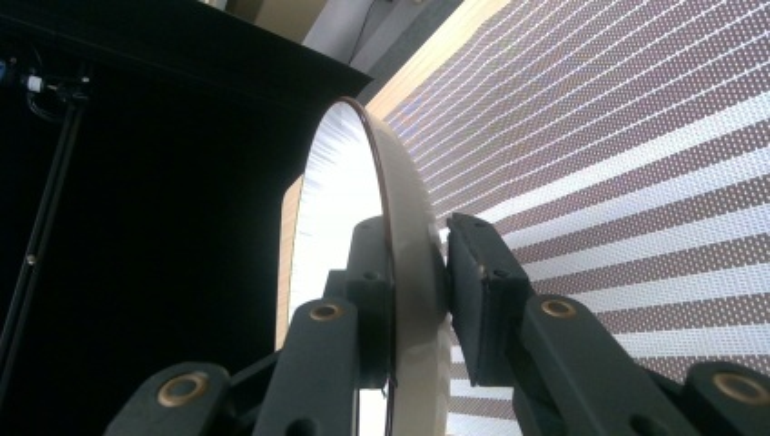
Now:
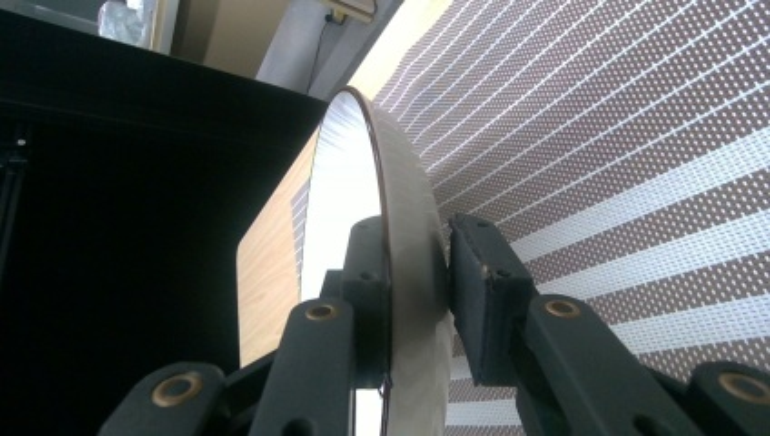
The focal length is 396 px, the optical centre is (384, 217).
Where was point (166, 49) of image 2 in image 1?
[221, 5]
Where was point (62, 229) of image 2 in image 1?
[112, 165]
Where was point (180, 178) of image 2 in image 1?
[223, 132]
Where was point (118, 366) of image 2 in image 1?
[151, 297]
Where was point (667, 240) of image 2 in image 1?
[686, 174]
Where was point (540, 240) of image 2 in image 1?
[583, 177]
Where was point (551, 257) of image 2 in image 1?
[591, 189]
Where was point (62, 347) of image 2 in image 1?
[104, 273]
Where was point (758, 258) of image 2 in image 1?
[751, 184]
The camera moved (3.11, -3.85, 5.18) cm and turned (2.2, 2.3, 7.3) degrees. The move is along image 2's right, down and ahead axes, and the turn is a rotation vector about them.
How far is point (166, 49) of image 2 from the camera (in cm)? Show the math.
Match in image 1: (221, 5)
Lens distortion: small
With the camera's turn undone = (221, 5) rotated by (-2.2, -2.3, -7.3) degrees = (181, 44)
Shift in x = 181 - 166 = 15 px
Pixels from centre = 181 - 384 = -203 px
Depth = (focal length * move right - pixels from centre * move ahead) / shift = (396 * 3.11 - (-203) * 5.18) / 15 = (1231.56 - (-1051.54)) / 15 = 2283.1 / 15 = 152.2 cm
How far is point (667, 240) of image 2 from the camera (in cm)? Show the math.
Match in image 1: (686, 174)
Lens distortion: small
With the camera's turn undone = (686, 174) rotated by (-2.2, -2.3, -7.3) degrees = (654, 155)
Shift in y = 155 - 240 = -85 px
Pixels from centre = 155 - 217 = -62 px
Depth = (focal length * move down - pixels from centre * move ahead) / shift = (396 * (-3.85) - (-62) * 5.18) / (-85) = (-1524.6 - (-321.16)) / (-85) = -1203.44 / (-85) = 14.2 cm
